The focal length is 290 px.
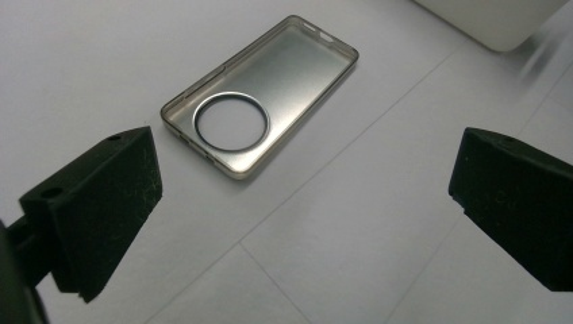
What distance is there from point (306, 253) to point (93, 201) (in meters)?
0.140

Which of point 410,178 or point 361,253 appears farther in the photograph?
point 410,178

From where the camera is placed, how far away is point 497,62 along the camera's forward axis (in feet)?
0.957

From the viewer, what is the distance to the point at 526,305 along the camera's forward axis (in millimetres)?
183

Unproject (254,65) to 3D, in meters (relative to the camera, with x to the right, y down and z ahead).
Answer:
(-0.027, -0.083, 0.251)

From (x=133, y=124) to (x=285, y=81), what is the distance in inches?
4.82

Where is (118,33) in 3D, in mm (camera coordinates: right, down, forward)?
(-144, -111, 249)

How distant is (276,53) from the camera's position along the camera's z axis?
0.856 feet

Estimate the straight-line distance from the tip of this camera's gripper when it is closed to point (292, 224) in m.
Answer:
0.093

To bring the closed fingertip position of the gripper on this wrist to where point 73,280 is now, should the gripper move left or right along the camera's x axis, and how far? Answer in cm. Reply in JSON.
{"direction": "left", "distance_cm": 4.7}

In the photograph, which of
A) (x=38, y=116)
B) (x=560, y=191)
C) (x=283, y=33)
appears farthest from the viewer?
(x=283, y=33)

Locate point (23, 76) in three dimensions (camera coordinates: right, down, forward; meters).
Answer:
(-0.196, -0.064, 0.217)

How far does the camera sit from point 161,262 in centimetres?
16.9

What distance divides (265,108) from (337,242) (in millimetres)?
114

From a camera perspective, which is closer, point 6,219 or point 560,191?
point 560,191

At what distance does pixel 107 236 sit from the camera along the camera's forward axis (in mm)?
67

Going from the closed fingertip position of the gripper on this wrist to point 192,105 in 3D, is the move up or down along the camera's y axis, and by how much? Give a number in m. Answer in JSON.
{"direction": "up", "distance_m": 0.038}

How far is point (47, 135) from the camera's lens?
0.198 metres

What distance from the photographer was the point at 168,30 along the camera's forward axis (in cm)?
25.8

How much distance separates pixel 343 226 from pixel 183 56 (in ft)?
0.619

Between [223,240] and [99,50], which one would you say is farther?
[99,50]

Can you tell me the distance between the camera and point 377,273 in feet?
0.594

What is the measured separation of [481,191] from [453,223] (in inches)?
5.64

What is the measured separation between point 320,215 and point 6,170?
0.201m

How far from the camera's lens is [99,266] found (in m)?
0.064

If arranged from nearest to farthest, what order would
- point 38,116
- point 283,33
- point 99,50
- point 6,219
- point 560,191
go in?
point 560,191 < point 6,219 < point 38,116 < point 99,50 < point 283,33

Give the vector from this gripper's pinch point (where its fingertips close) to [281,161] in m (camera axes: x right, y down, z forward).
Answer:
(-0.008, 0.004, 0.103)
